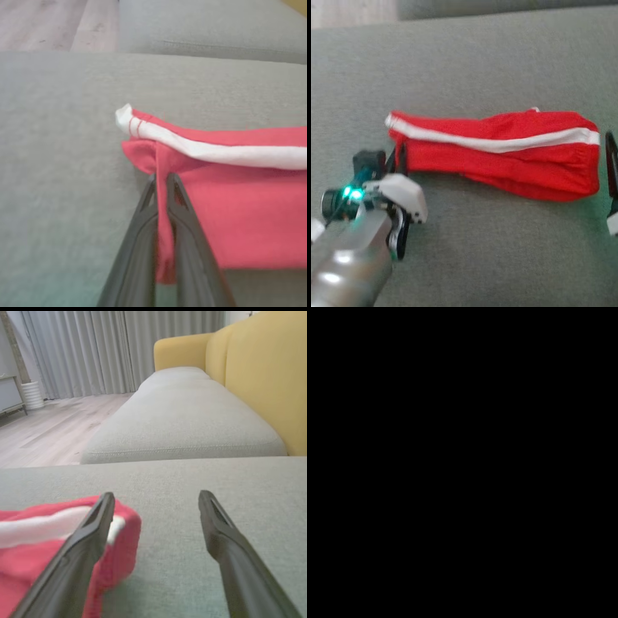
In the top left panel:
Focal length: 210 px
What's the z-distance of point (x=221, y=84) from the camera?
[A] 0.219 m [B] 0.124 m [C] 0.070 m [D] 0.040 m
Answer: [A]
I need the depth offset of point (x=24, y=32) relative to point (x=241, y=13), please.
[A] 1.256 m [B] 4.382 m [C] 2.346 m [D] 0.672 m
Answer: [D]
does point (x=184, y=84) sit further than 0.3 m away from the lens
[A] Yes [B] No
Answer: [B]
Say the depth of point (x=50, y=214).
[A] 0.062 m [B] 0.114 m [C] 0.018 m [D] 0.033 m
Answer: [B]
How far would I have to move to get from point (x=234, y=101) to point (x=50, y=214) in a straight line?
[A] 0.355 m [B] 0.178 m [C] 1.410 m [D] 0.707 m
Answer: [B]
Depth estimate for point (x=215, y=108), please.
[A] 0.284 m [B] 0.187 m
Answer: [B]
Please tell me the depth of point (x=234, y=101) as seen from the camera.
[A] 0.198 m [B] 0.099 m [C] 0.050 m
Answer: [A]
